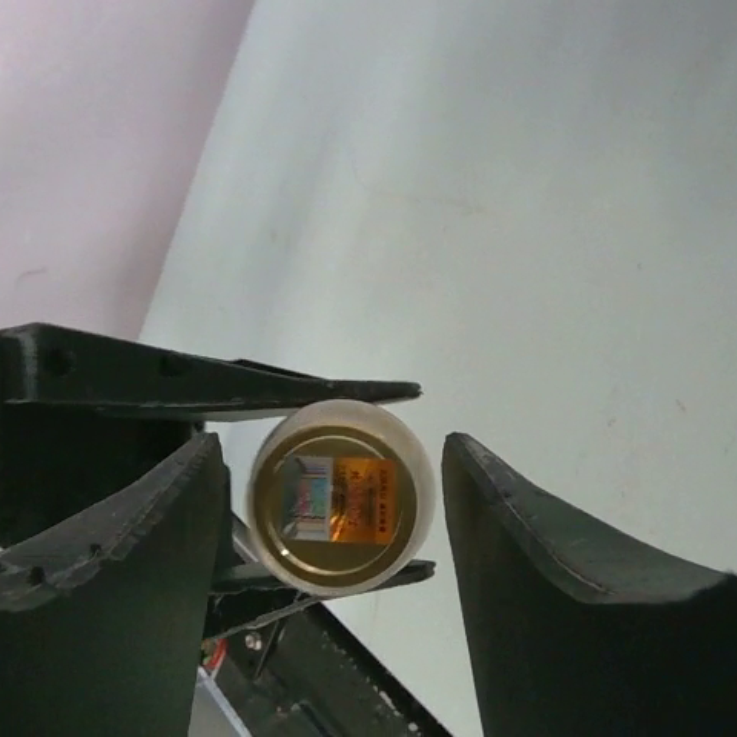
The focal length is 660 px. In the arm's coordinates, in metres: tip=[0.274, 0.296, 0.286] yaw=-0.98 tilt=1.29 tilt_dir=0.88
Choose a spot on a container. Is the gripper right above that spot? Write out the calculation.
Container: at (341, 482)
Going straight down, the gripper lands at: (361, 451)
Offset right in the picture ≈ -0.004 m
Offset up in the picture ≈ -0.007 m
Picture right, in the arm's axes = (cos(yaw), sin(yaw)) = (cos(-0.98), sin(-0.98)) = (0.557, -0.830)
Picture up, in the arm's axes = (-sin(yaw), cos(yaw)) = (0.830, 0.557)
Move = offset right * picture right + offset up * picture up = -0.004 * (0.557, -0.830) + (-0.007) * (0.830, 0.557) = (-0.008, -0.001) m
New position = tip + move = (0.274, 0.296) + (-0.008, -0.001) = (0.266, 0.295) m
Length of the move = sqrt((-0.008)^2 + (-0.001)^2) = 0.008 m
Lined up (within 0.02 m)? 0.008 < 0.02, so yes
